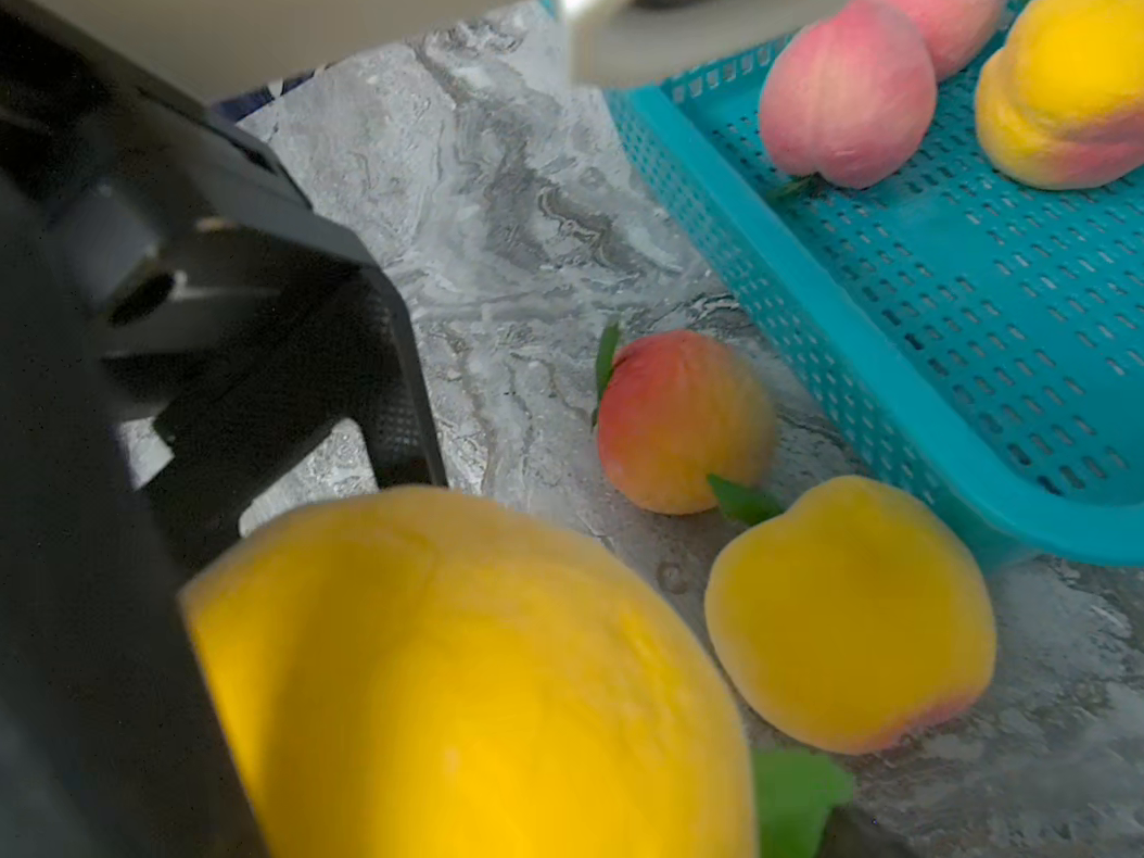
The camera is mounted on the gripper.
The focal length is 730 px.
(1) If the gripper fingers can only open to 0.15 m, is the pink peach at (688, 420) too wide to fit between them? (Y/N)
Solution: N
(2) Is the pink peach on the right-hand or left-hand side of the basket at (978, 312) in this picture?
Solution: Left
